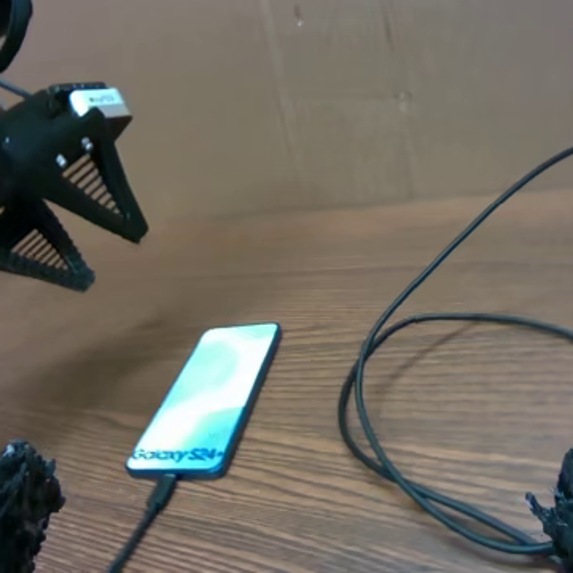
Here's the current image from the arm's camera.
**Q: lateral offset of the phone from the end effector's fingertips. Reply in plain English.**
For the phone: 82 mm to the left.

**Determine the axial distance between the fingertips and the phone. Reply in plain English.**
Something like 208 mm.

